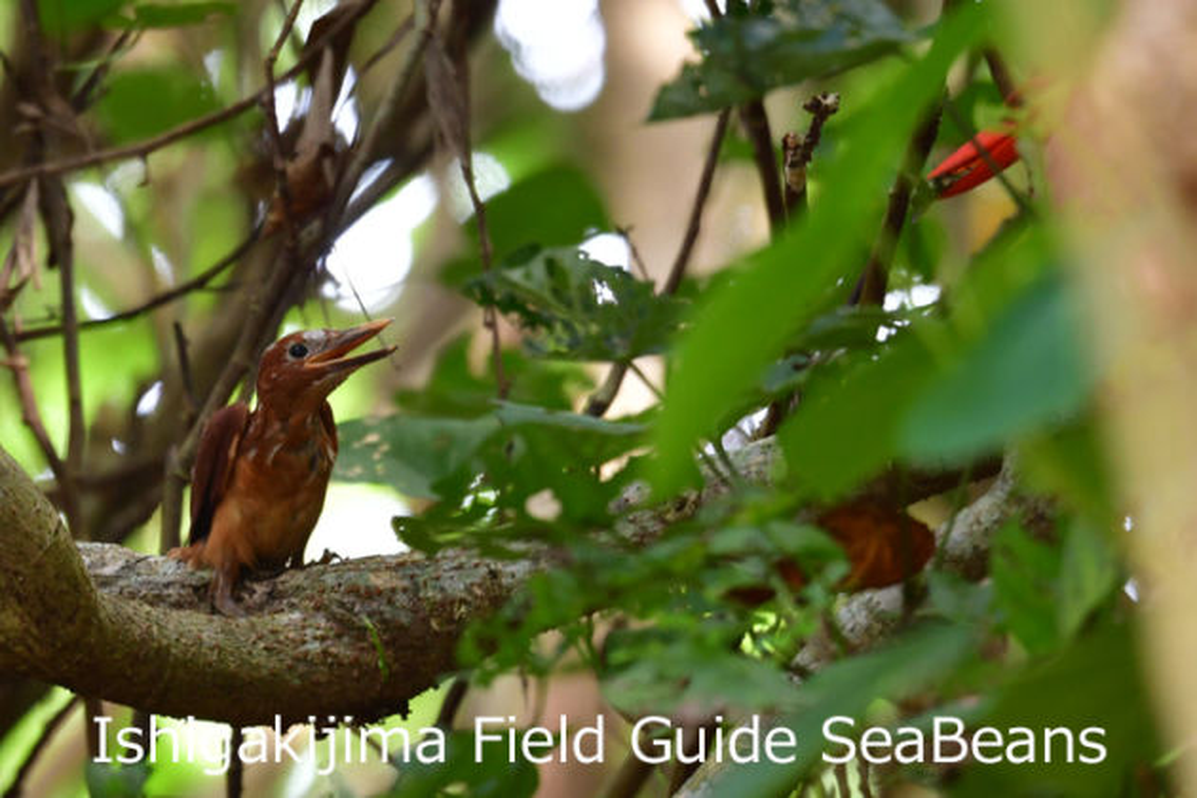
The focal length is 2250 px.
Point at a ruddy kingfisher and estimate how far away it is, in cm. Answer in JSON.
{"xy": [272, 460], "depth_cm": 119.3}
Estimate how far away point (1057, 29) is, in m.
0.526
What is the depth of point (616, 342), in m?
0.733
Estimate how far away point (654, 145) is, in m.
1.637
